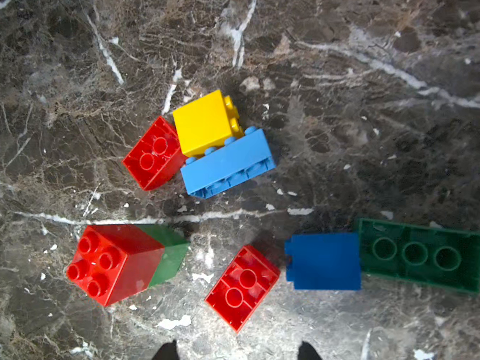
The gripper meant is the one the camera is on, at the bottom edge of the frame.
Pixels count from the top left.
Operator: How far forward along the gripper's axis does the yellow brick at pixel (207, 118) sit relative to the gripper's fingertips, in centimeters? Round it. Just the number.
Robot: 12
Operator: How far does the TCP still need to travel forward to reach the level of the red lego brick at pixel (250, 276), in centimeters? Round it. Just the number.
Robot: 7
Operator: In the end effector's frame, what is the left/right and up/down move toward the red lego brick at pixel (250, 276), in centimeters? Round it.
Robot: right: 1, down: 3
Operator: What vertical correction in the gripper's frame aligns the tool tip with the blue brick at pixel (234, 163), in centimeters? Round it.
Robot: up: 4
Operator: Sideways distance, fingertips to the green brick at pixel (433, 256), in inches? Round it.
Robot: right: 5
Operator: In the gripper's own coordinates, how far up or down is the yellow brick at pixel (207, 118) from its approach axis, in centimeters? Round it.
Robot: up: 7
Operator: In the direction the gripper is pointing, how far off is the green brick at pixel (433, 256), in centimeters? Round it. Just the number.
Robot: 5
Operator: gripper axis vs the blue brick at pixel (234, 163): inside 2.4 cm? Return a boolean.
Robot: False
